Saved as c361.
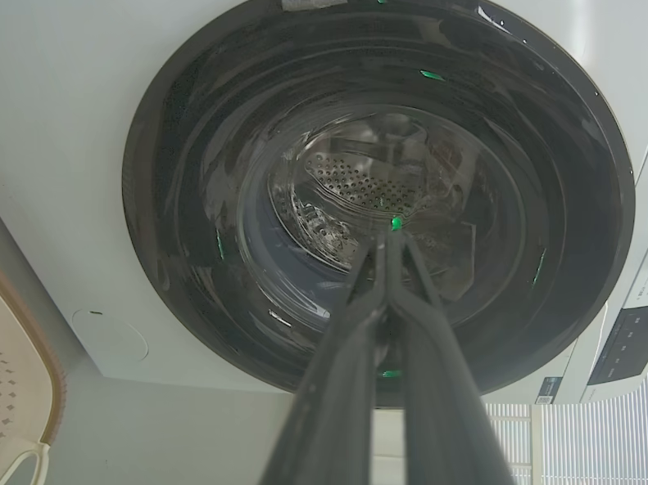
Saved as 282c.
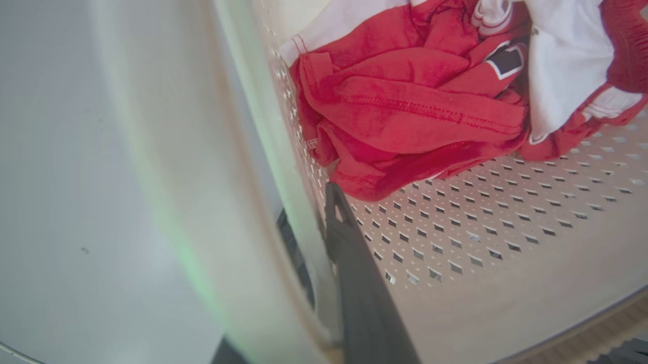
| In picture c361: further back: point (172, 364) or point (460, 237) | point (172, 364) |
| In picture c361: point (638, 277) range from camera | 43.2 cm |
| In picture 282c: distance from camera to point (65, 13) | 20.4 cm |
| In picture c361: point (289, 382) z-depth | 52.8 cm |
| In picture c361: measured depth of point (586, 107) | 28.3 cm |
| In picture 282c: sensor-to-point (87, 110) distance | 23.8 cm |
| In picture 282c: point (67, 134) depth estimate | 24.1 cm |
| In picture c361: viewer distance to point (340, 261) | 52.9 cm |
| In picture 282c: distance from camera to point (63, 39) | 21.1 cm |
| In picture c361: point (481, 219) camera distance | 42.5 cm |
